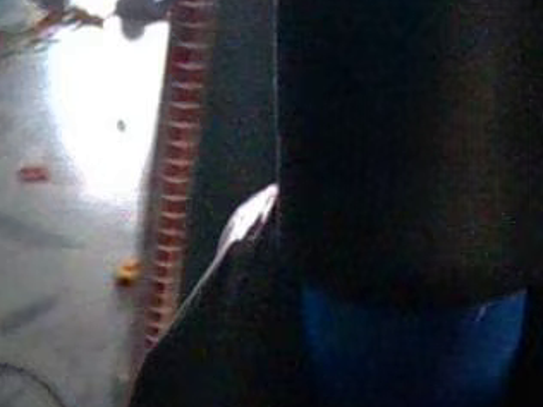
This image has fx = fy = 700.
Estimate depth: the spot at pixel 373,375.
The spot at pixel 373,375 sits about 2.5 in away.
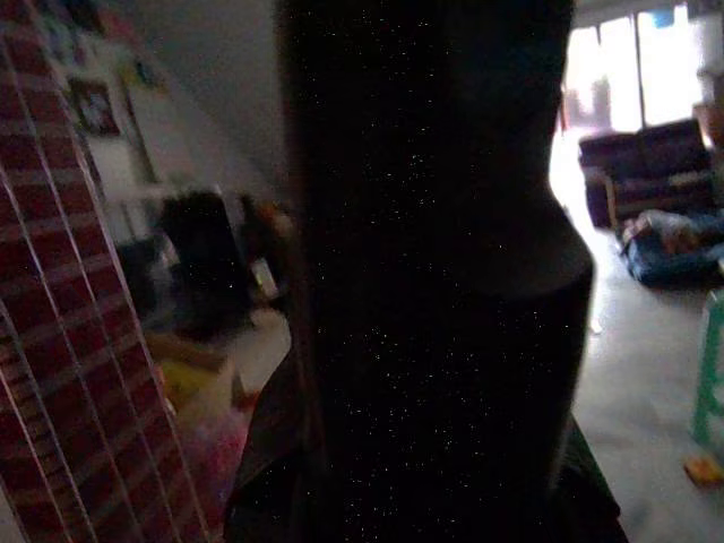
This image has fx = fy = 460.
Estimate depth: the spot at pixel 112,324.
The spot at pixel 112,324 sits about 19.5 in away.
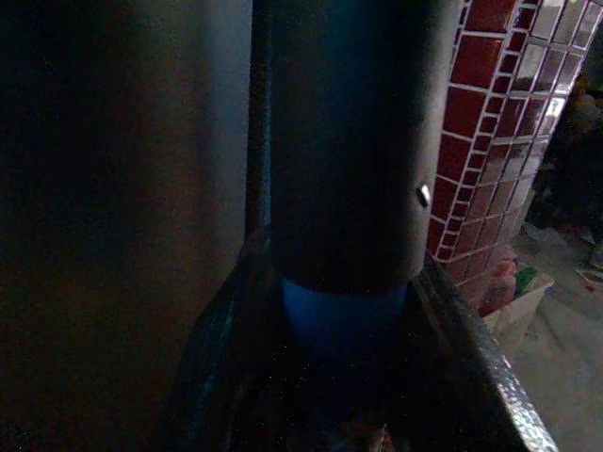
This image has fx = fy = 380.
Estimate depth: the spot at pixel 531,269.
The spot at pixel 531,269 sits about 38.9 in away.
